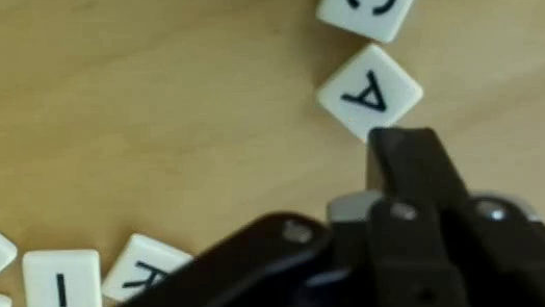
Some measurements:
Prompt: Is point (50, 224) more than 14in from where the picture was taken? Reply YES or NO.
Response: NO

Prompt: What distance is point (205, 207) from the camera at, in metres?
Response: 0.193m

